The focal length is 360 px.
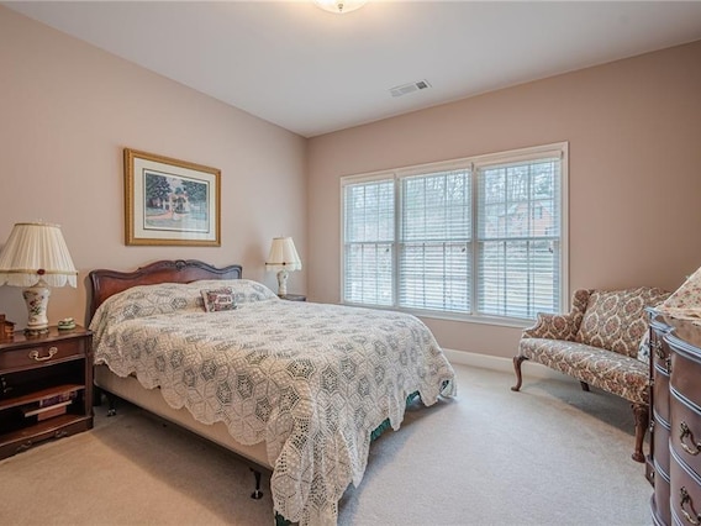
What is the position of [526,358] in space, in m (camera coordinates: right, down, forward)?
(1.52, 0.83, 3.19)

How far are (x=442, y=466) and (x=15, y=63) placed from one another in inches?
157

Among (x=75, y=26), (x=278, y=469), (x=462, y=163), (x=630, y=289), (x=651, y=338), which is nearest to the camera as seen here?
(x=278, y=469)

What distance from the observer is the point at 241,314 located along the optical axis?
2.93 m

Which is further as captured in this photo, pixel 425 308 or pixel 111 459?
pixel 425 308

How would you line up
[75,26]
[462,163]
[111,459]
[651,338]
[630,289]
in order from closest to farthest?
[651,338]
[111,459]
[75,26]
[630,289]
[462,163]

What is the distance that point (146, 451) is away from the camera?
221cm

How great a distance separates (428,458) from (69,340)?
8.16ft

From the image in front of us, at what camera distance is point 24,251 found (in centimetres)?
217

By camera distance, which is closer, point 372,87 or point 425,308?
point 372,87

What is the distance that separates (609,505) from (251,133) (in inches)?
179

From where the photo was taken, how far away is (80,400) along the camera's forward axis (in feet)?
8.14

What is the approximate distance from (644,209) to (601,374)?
5.40ft

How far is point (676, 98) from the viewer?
309cm

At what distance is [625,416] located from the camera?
2.80 m

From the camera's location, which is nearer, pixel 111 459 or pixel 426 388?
pixel 111 459

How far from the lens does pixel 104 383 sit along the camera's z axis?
273 cm

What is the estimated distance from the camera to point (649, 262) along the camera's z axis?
10.6 feet

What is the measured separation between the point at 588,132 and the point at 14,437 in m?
5.05

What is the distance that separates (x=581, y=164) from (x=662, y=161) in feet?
1.85

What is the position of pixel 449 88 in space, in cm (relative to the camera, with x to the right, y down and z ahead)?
(103, -183, 380)

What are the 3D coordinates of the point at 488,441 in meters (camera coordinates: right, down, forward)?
(0.91, 1.18, 2.42)

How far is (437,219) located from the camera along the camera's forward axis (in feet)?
14.1
